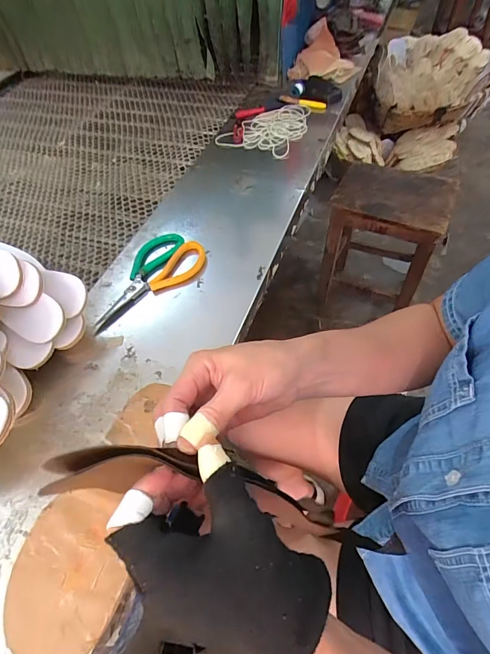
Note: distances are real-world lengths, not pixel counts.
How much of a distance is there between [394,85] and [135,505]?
183.4cm

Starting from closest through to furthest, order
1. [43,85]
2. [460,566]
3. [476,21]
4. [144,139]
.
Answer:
[460,566] → [144,139] → [43,85] → [476,21]

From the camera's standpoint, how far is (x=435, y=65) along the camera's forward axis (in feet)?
4.914

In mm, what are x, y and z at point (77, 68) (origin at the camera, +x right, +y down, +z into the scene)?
(-450, -698, 981)

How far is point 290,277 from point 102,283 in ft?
3.370

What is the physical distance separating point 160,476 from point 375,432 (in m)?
0.407

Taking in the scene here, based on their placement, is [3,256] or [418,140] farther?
[418,140]

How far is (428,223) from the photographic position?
0.940m

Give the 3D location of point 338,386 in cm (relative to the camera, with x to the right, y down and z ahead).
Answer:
(8.0, 5.1, 30.3)

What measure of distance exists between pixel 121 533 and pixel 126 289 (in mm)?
367

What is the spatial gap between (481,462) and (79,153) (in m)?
0.904

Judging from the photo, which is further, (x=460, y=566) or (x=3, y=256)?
(x=3, y=256)

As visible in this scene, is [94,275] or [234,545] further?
[94,275]

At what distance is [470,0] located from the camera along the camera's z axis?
192.7 cm

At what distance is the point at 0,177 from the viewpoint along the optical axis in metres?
0.763

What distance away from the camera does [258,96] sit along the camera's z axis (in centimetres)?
81.4

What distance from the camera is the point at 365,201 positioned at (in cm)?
102.2

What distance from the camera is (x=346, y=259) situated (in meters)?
1.407

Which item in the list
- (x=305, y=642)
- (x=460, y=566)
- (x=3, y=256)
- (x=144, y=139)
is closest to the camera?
(x=305, y=642)

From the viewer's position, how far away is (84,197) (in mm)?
700

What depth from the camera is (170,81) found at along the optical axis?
90.1cm

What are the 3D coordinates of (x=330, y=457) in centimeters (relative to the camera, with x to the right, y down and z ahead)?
(12.5, 19.1, 51.2)

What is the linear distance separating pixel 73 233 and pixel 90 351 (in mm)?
284
